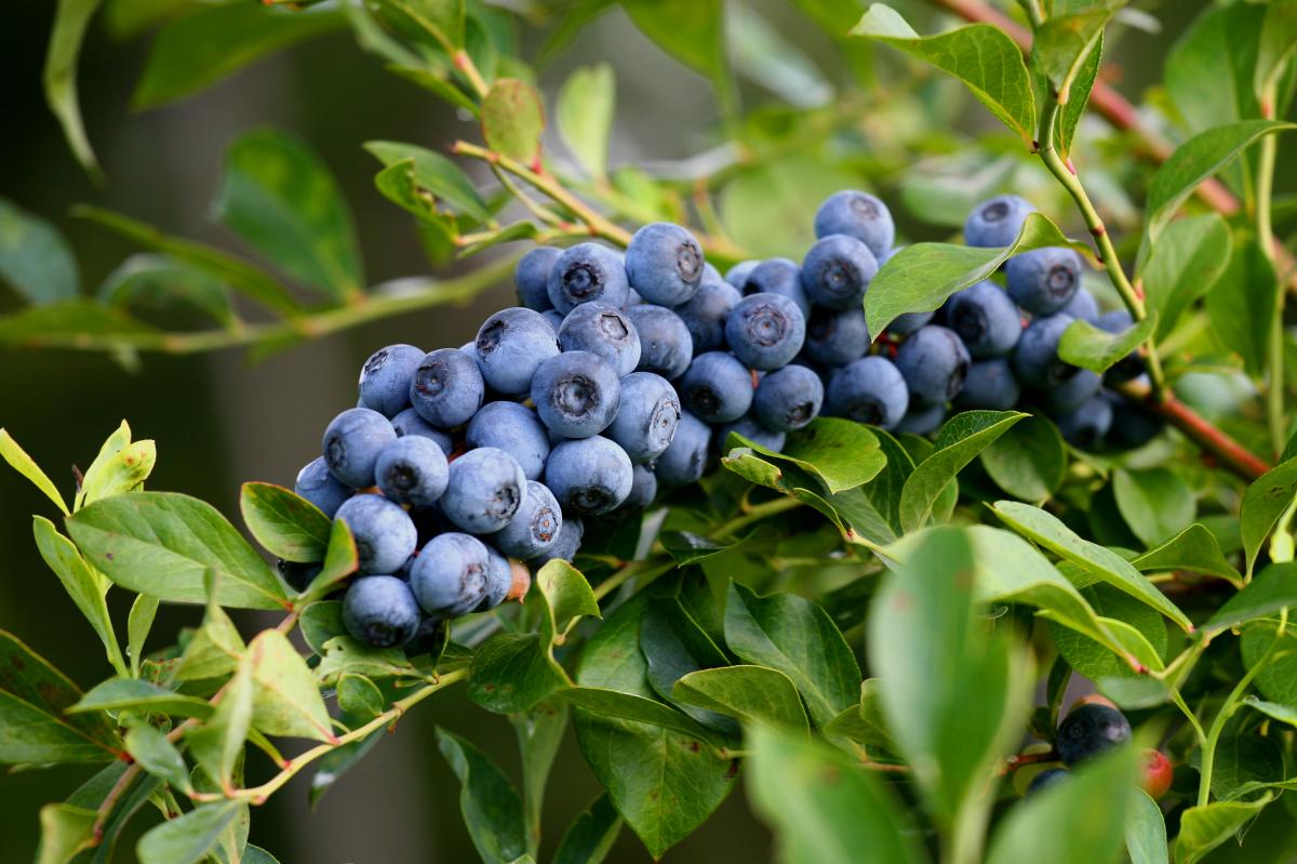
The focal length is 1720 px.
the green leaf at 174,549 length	3.4cm
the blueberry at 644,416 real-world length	1.4cm
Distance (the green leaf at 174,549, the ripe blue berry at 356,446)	3.2cm
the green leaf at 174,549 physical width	1.6cm
